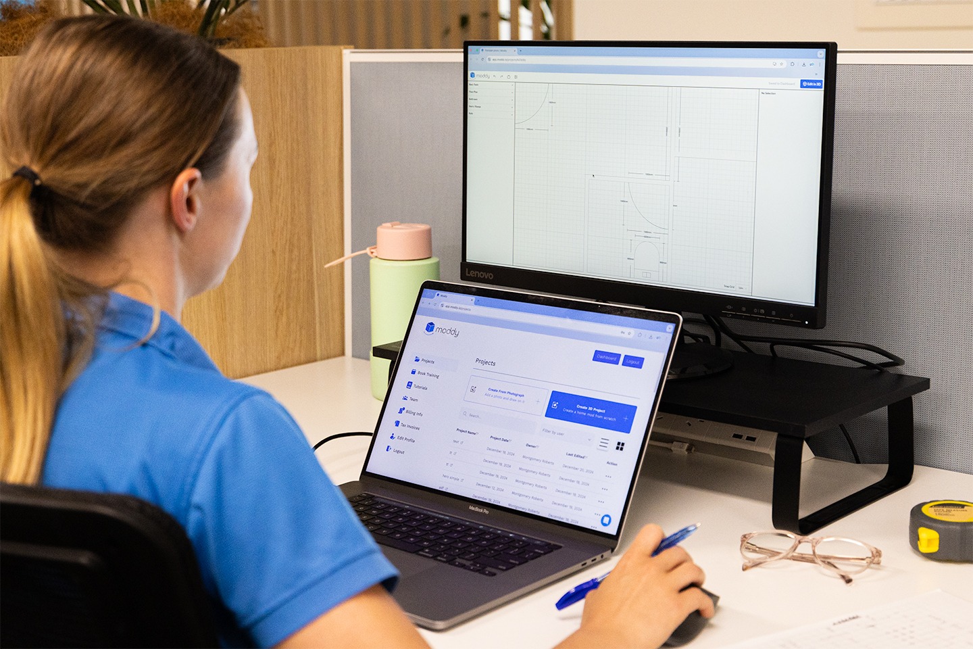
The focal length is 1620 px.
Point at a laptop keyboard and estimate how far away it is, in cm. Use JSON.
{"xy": [446, 536], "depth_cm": 170.1}
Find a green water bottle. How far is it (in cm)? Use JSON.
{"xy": [396, 286], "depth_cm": 218.5}
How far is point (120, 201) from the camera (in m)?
1.336
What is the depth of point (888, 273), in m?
1.923
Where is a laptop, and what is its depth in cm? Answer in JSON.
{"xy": [508, 442], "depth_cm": 176.6}
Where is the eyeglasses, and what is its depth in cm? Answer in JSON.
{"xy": [819, 554], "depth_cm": 167.7}
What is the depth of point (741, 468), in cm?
193.3
